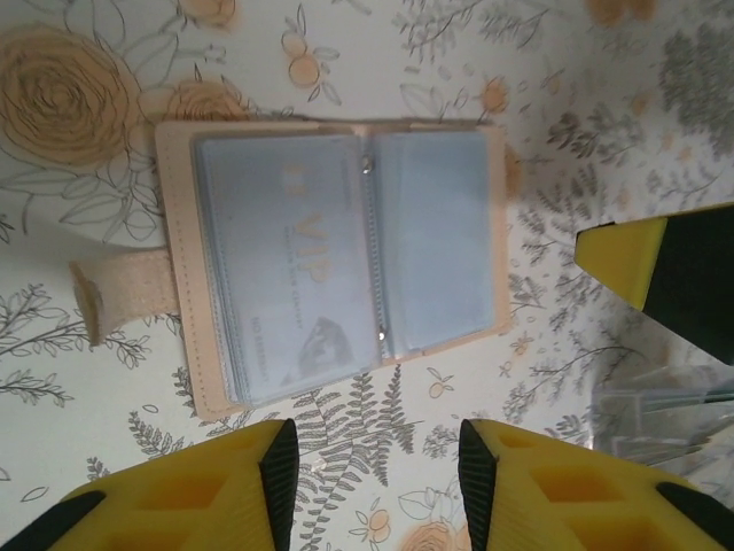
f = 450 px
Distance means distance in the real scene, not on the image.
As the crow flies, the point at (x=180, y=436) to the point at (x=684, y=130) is 38.7 centimeters.
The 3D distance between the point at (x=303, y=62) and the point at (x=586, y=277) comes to 21.5 centimeters.
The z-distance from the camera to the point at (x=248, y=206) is 15.7 centimeters.
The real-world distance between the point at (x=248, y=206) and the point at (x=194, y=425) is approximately 8.2 centimeters.
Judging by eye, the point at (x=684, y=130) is 33.2 centimeters from the camera.
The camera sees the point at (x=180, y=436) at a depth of 15.9 centimeters.
